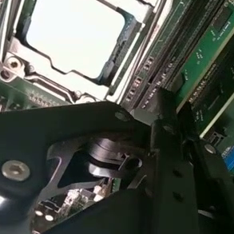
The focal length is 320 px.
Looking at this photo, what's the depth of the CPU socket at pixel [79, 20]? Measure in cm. 16.2 centimetres.
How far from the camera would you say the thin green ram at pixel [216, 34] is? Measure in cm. 14.7 centimetres.
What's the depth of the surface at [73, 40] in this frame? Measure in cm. 16.8 centimetres.
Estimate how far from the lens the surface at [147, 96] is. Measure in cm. 18.0 centimetres.
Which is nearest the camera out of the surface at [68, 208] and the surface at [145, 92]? The surface at [145, 92].
